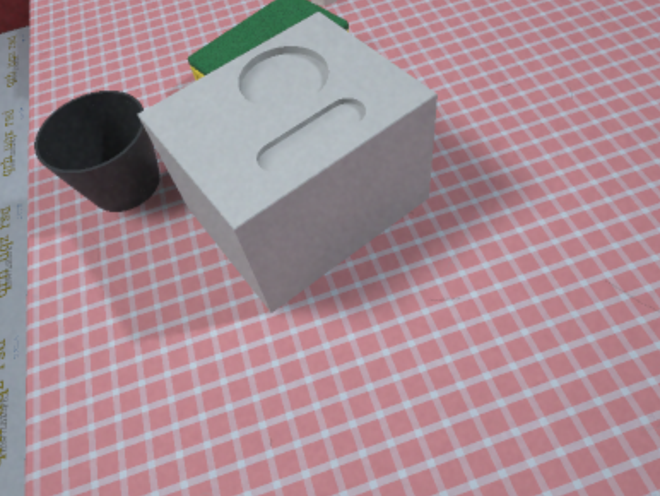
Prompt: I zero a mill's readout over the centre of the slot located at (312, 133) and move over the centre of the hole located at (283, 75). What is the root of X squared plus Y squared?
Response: 42 mm

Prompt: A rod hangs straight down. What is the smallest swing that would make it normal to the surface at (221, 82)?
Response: 0 degrees

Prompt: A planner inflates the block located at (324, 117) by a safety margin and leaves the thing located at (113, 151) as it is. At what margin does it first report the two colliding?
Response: 19 mm

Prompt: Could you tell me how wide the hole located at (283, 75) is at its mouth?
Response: 45 mm

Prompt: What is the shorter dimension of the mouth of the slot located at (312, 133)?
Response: 18 mm

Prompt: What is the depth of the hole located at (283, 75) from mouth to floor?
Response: 5 mm

